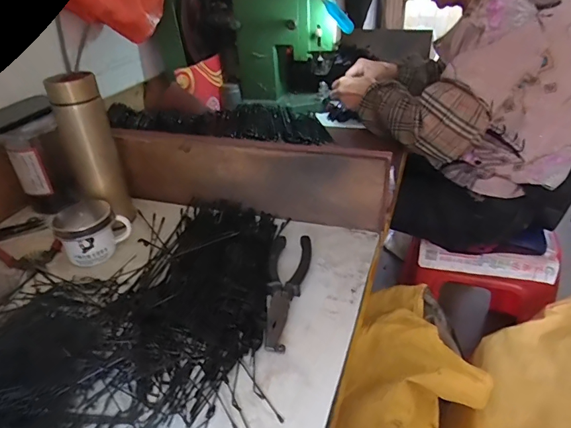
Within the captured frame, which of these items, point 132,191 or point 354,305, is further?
point 132,191

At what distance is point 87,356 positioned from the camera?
1.402 ft

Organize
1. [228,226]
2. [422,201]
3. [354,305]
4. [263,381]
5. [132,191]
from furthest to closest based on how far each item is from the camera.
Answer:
1. [422,201]
2. [132,191]
3. [228,226]
4. [354,305]
5. [263,381]

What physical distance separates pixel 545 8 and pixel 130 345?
801 mm

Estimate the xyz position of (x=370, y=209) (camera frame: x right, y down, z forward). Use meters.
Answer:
(0.118, -0.006, 0.588)

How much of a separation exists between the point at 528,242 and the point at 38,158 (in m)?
0.949

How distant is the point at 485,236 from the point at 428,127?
0.320 metres

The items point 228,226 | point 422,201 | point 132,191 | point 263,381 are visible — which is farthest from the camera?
point 422,201

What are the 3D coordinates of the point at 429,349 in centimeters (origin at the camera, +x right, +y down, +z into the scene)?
(24.8, 23.3, 73.0)

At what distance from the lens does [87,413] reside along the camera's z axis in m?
0.384

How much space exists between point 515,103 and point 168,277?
0.684m

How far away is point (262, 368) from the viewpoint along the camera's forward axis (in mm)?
413

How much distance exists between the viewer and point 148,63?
3.120ft

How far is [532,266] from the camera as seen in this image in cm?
90.7

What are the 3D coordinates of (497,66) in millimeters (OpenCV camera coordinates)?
(364, -254, 730)

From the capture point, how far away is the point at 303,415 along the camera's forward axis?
0.370 meters

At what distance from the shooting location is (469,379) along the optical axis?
697 millimetres

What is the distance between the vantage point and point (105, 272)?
1.827ft

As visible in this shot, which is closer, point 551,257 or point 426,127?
point 426,127

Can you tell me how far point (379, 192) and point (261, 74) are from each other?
580mm

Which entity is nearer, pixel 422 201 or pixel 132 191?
pixel 132 191

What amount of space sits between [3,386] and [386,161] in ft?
1.578

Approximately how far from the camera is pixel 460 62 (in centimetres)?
74.2
